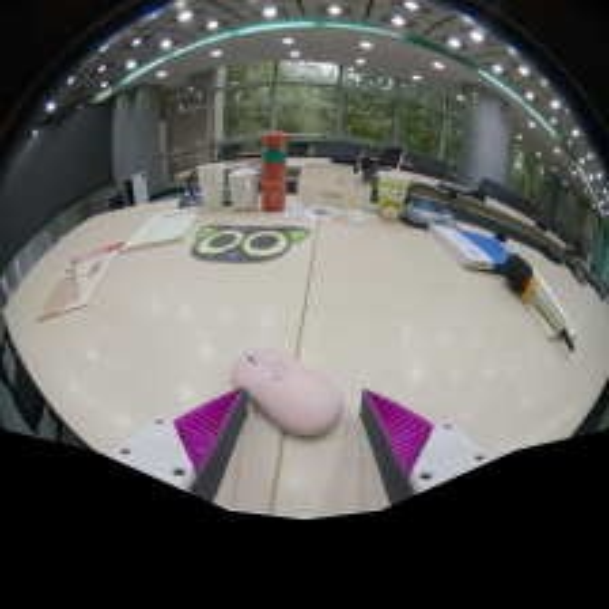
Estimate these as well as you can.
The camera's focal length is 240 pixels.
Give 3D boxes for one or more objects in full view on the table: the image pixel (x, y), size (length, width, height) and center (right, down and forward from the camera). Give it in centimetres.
pink computer mouse: [297, 398], [9.8, 5.2, 2.7], [-1.7, 7.5, 19.4] cm

